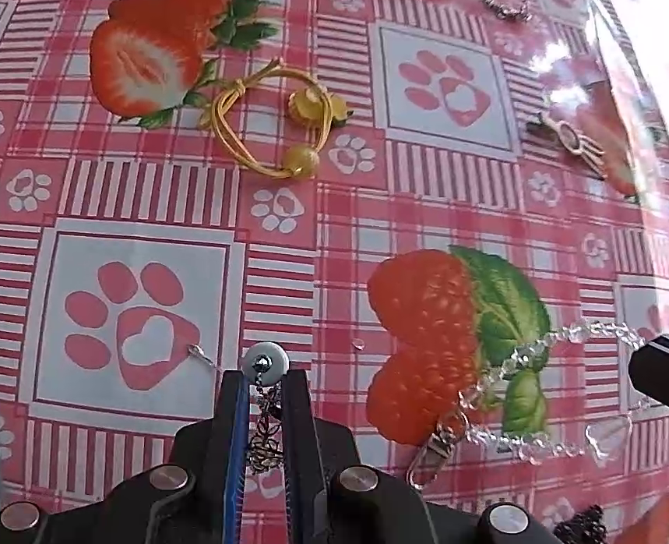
What's the camera depth reading for the surface at column 172, row 79? In cm, please. Digits only.
Answer:
18.2
Depth order question: does the surface at column 333, row 55 come after the surface at column 277, row 273 going away from the camera?
Answer:
yes
From the camera, how far is the surface at column 444, row 57? In cm, please. Digits only.
Answer:
22.4
Estimate the distance from the camera to the surface at column 336, row 231. In cm, please. Digits only.
Answer:
18.2
